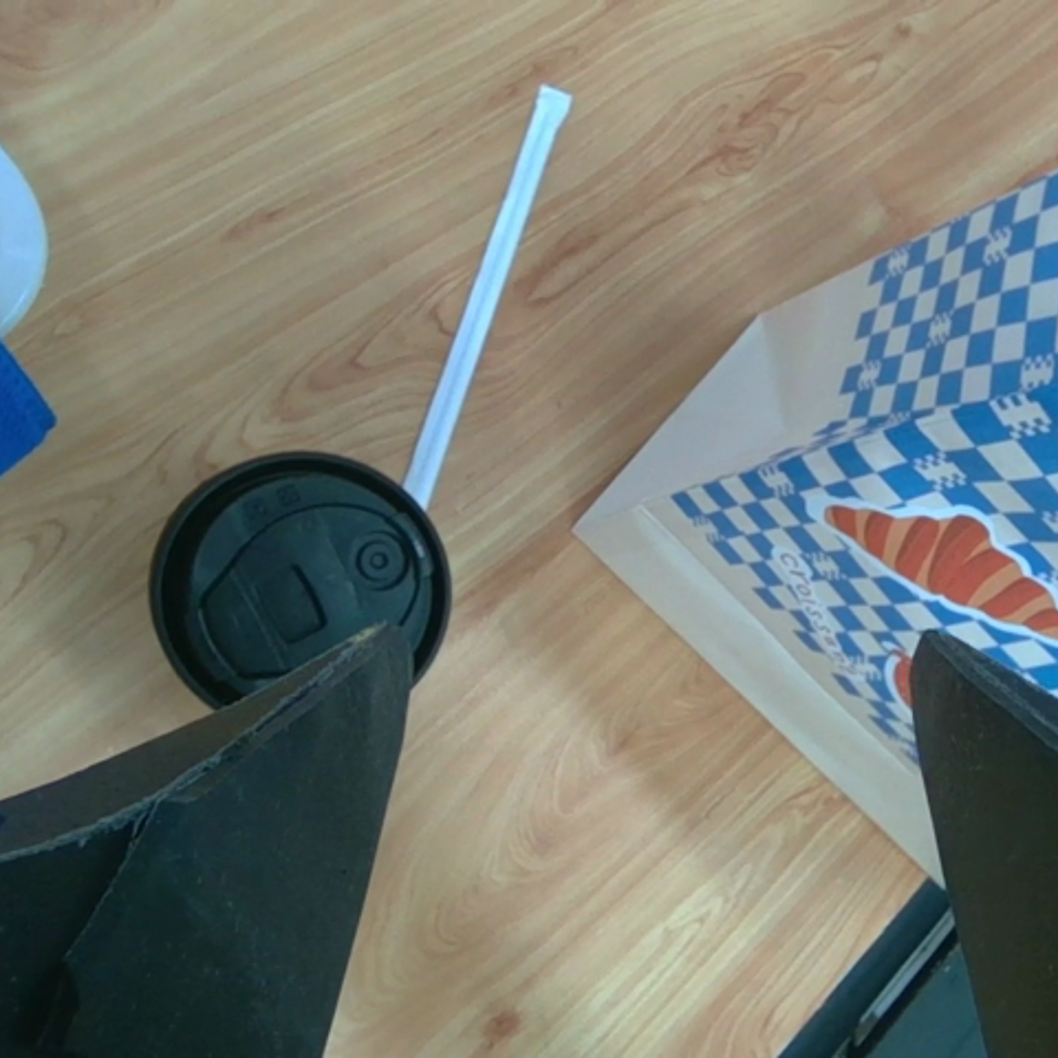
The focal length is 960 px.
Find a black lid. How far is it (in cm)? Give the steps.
Pixel: (300, 560)
Opposite edges: (149, 596), (441, 550)
Size in the image = √((441 - 149)² + (596 - 550)²) = 296 px
Actual size ≈ 8.5 cm
Depth = focal length × actual size / size in the image = 960 × 8.5 / 296 = 27.6 cm
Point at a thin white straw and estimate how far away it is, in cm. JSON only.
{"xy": [556, 104], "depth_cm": 44.4}
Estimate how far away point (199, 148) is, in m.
0.38
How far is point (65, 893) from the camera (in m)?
0.06
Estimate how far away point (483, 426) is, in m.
0.42
